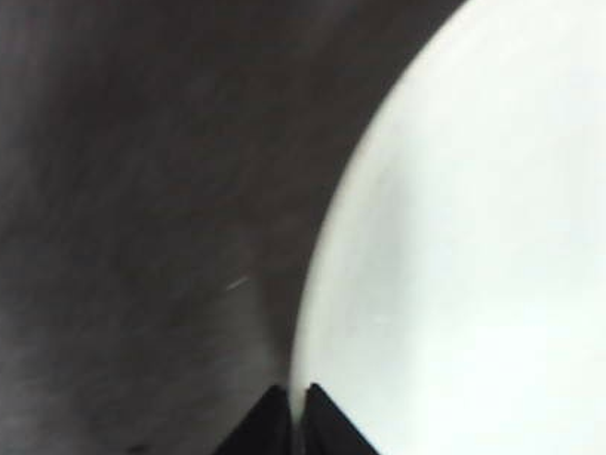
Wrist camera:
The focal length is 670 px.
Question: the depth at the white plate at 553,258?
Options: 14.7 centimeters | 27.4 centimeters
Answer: 14.7 centimeters

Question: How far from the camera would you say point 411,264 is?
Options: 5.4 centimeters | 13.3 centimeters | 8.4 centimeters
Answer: 13.3 centimeters

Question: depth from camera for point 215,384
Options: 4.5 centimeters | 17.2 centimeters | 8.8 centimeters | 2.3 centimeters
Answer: 17.2 centimeters

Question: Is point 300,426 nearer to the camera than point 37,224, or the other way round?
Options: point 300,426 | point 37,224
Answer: point 300,426

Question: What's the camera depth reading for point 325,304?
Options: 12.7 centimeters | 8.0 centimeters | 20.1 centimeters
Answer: 12.7 centimeters

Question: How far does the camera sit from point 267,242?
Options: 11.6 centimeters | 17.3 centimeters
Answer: 17.3 centimeters

